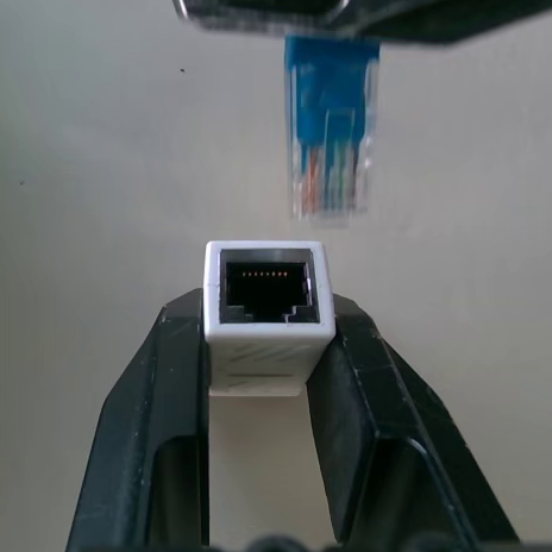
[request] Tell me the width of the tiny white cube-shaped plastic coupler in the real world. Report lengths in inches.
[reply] 0.8
